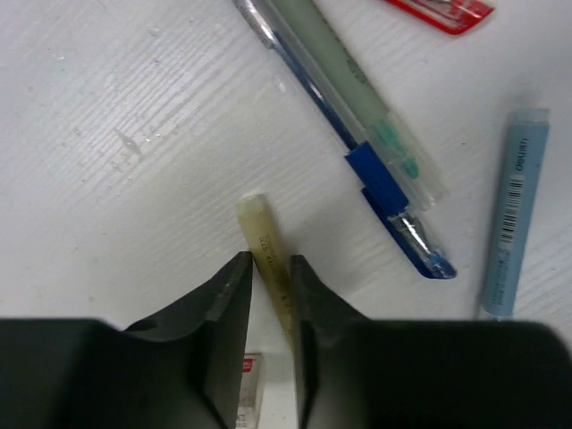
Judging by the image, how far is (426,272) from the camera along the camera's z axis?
141mm

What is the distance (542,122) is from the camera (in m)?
0.125

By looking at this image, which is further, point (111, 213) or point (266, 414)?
point (266, 414)

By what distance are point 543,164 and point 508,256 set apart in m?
0.038

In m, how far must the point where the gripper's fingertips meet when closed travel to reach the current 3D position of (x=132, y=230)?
0.061

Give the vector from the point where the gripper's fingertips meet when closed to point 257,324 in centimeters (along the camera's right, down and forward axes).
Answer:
(-0.6, 3.1, 1.1)

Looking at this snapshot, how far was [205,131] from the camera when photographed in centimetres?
13.6

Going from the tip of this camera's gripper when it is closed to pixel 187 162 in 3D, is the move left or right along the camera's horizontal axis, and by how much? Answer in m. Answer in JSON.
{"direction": "left", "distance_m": 0.033}

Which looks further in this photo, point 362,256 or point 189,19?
point 362,256

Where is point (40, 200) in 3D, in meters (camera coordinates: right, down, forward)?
(-0.105, -0.008, 0.150)

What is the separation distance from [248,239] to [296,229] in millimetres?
20

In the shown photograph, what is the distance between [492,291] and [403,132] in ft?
0.246

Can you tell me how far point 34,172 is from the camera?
146mm

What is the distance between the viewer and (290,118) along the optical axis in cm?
13.3

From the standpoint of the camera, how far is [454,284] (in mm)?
148

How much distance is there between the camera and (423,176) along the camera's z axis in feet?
0.445

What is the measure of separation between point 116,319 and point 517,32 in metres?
0.201

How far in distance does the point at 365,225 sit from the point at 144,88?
4.02 inches

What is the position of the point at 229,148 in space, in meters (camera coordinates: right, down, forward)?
(-0.021, -0.028, 0.138)

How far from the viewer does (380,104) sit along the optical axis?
12.5 cm

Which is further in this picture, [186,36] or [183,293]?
[183,293]

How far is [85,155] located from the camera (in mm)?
142

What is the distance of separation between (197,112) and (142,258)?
0.225 feet

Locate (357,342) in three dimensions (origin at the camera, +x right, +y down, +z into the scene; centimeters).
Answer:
(0.8, 1.3, 3.6)

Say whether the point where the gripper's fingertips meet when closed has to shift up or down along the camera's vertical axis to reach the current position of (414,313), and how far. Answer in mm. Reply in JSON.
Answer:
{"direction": "down", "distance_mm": 24}

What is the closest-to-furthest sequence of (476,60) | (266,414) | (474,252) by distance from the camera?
(476,60) → (474,252) → (266,414)

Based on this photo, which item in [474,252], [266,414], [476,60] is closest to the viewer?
[476,60]
